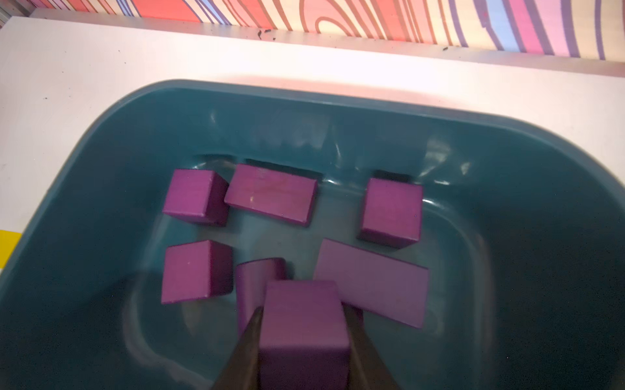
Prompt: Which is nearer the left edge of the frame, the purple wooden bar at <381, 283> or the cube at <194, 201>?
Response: the cube

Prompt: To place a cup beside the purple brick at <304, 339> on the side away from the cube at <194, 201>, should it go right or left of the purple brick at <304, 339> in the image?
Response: right

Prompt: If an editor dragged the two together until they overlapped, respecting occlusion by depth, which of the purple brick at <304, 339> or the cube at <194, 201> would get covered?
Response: the cube

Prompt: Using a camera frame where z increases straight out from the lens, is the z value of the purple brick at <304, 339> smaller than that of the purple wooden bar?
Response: yes

